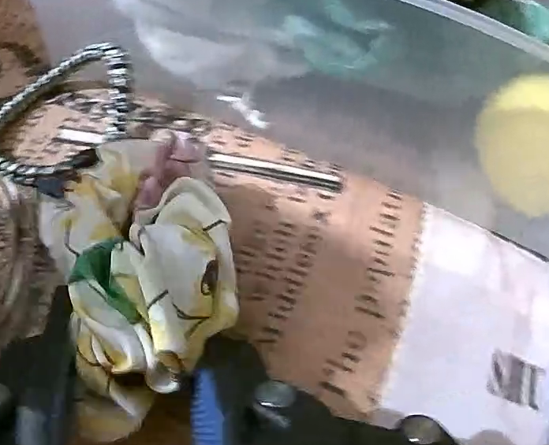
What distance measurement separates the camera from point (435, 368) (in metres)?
0.131

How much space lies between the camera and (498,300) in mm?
147

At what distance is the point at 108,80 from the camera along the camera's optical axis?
0.178 metres

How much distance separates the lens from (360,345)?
0.132 metres

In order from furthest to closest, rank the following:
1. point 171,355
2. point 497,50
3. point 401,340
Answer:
point 401,340 → point 497,50 → point 171,355

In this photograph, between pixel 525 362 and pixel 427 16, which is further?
pixel 525 362

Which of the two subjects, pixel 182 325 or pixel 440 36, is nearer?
pixel 182 325

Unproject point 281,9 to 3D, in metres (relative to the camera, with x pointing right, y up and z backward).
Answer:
(0.005, 0.059, -0.129)

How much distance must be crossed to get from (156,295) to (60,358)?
2.2 cm

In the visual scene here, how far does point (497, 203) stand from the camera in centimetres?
15.5

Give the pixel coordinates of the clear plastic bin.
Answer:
[377,42]

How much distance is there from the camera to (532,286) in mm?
152

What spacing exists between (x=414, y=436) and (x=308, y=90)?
108 millimetres

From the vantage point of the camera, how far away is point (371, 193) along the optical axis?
16.4 centimetres

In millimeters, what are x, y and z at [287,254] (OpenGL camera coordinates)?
(4, -9, -147)

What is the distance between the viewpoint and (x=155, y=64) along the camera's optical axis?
167 millimetres

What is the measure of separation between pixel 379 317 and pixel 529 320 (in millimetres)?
57

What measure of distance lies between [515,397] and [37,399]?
13.0 centimetres
